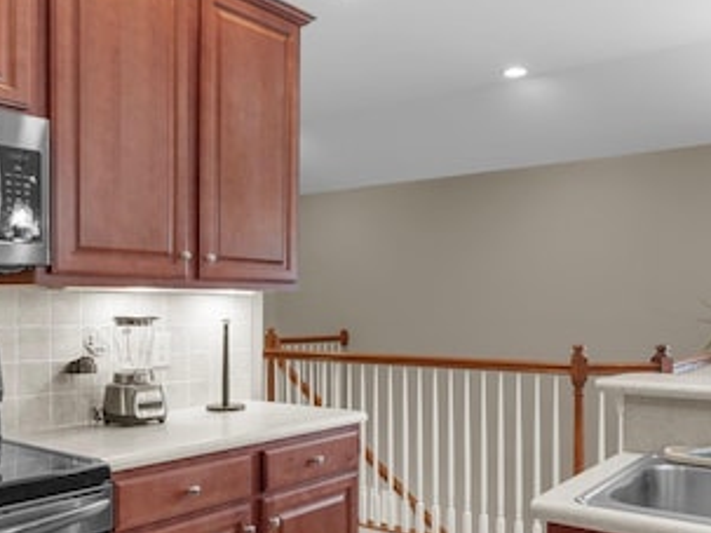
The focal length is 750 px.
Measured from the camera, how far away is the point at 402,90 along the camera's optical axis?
535cm

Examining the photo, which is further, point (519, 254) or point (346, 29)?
point (519, 254)

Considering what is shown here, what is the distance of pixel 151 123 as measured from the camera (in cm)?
247

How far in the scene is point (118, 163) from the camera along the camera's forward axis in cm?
237

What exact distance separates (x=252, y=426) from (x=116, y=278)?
25.6 inches

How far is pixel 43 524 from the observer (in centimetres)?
176

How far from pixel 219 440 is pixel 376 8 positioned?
101 inches

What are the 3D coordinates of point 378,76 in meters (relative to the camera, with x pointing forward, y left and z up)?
(5.06, -0.17, 1.25)

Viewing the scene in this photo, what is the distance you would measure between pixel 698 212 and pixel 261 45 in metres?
3.90

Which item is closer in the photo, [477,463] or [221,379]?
[221,379]

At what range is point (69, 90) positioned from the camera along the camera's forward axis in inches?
89.2

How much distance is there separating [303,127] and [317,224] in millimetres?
1540

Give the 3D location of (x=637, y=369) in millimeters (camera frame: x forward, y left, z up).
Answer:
(3609, -1405, -516)

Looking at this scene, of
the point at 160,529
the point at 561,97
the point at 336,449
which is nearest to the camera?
the point at 160,529

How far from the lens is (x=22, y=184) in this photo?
83.5 inches

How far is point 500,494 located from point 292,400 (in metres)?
1.77

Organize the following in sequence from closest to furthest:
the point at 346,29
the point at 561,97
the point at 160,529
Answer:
the point at 160,529, the point at 346,29, the point at 561,97

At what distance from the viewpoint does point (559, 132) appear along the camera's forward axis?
5.62 m

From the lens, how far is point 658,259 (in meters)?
5.60

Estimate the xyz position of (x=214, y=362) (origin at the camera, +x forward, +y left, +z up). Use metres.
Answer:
(3.01, 0.56, -0.39)

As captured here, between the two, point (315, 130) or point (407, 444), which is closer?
point (407, 444)

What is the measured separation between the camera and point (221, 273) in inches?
105

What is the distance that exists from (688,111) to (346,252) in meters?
3.49
